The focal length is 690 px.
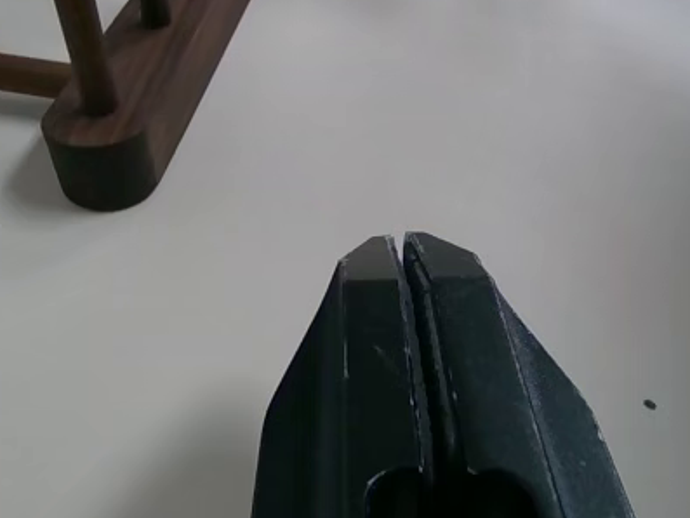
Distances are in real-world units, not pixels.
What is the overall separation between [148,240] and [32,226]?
1.08 inches

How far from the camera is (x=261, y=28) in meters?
0.212

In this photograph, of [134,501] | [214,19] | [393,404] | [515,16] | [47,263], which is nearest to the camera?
[393,404]

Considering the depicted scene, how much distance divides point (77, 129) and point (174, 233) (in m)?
0.031

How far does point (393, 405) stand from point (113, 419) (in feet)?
0.264

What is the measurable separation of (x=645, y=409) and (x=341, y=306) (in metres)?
0.090

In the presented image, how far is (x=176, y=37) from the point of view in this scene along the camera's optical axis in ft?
0.546

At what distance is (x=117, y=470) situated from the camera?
0.121 m

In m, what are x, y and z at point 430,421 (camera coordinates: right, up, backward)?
(0.008, -0.015, -0.064)

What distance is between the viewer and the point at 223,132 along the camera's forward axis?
0.179 meters

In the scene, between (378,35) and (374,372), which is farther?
(378,35)

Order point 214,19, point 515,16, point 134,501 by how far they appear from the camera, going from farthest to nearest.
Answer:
point 515,16, point 214,19, point 134,501

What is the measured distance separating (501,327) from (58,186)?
4.99 inches

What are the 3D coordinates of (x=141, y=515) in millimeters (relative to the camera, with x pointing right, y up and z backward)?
(-34, -42, -116)

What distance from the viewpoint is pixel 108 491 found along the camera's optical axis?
0.118m

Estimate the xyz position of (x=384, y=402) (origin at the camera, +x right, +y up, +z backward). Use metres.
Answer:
(0.004, -0.013, -0.063)

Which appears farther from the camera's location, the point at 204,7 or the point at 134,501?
the point at 204,7

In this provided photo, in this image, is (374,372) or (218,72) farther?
(218,72)

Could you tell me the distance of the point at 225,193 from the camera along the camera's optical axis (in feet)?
0.541

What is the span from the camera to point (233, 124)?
0.182 m

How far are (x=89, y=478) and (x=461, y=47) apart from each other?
16.3 centimetres

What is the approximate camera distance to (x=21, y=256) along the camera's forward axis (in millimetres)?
150

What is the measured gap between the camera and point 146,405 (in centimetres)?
12.9
